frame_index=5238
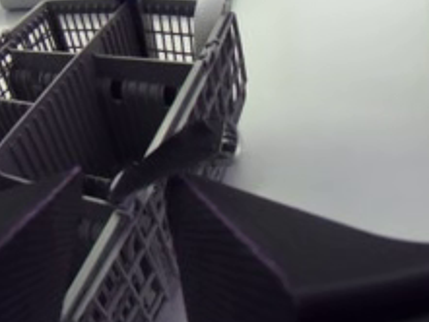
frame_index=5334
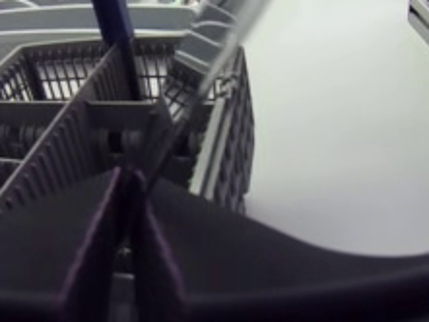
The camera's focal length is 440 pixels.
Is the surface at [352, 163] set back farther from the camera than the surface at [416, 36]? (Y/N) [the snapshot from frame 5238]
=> N.
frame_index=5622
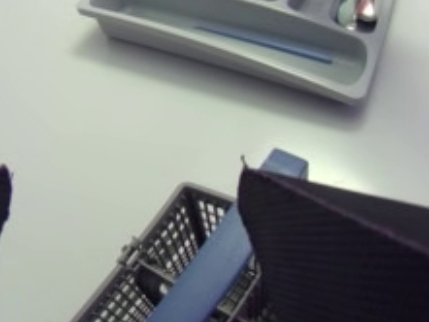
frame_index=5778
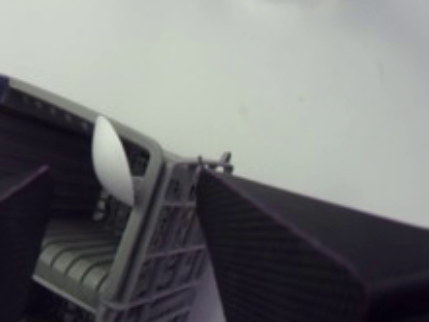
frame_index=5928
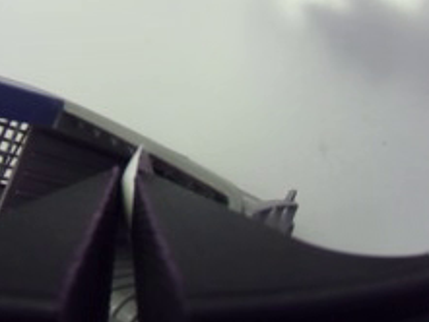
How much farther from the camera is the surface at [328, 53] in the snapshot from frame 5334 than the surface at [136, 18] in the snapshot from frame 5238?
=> 7.0 inches.
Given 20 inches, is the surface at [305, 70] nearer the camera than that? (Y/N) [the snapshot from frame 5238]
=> Y.
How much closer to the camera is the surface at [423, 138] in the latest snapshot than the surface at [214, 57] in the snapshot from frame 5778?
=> 1.6 inches.
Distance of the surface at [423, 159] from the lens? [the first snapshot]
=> About 12.5 inches.
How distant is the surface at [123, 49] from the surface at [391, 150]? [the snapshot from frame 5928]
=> About 6.8 inches.
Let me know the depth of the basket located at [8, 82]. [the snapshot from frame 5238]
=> About 10.4 inches.
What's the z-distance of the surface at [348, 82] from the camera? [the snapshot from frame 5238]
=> About 15.3 inches.
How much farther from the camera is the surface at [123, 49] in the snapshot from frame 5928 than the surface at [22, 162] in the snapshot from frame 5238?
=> 2.1 inches.
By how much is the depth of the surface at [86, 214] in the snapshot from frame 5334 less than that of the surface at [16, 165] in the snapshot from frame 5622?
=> 14.8 inches.
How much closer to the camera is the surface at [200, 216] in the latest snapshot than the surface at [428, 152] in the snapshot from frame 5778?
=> 5.4 inches.
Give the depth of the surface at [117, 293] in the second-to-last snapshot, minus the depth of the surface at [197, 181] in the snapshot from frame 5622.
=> -10.9 inches.
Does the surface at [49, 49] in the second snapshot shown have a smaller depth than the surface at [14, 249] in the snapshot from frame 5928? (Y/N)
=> N.
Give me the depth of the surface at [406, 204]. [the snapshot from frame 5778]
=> About 8.4 inches.
